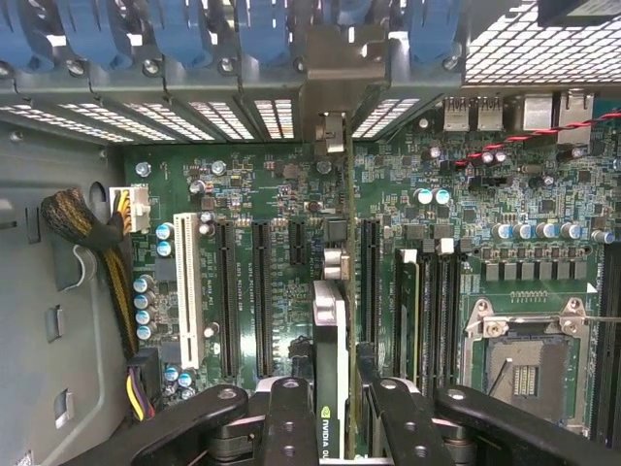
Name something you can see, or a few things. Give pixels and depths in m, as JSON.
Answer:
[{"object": "processor socket", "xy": [529, 354], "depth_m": 0.227}, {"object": "gpu", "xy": [330, 360], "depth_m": 0.136}]

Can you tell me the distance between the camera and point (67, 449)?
168 millimetres

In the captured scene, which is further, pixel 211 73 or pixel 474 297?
pixel 474 297

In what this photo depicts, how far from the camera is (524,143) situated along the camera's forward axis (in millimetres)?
211

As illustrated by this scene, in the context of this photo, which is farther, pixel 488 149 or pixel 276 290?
pixel 276 290

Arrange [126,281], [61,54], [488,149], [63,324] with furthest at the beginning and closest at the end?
[126,281]
[488,149]
[63,324]
[61,54]

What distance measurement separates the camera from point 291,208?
0.709 ft

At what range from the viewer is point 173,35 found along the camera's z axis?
8.9 centimetres

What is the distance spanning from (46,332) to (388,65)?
0.539 feet

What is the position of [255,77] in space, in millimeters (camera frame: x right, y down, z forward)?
(-15, -44, 103)

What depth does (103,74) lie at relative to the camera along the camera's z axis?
102mm

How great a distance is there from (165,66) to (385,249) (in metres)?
0.153

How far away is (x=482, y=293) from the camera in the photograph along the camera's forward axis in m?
0.223

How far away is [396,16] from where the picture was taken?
0.095 metres

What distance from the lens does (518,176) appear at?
217 mm

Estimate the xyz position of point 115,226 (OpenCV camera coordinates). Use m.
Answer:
(-0.086, -0.005, 0.168)

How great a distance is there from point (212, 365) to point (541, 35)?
219mm

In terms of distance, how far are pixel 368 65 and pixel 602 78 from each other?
138mm
